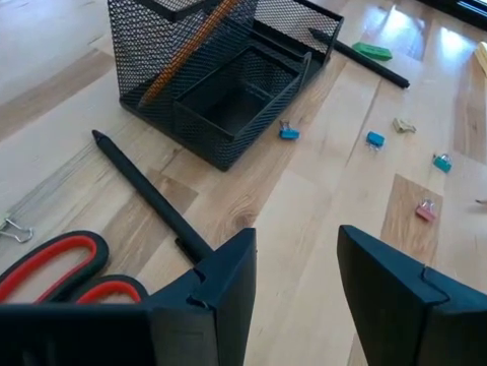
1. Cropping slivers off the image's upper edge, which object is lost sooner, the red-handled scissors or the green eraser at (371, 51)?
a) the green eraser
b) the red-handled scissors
a
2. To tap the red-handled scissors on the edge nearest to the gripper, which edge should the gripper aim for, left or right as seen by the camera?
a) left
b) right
b
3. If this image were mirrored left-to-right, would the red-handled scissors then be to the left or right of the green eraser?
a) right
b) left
a
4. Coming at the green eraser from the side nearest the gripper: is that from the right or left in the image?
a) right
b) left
b
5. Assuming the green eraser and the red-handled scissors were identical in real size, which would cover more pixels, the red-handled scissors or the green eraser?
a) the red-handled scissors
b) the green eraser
a
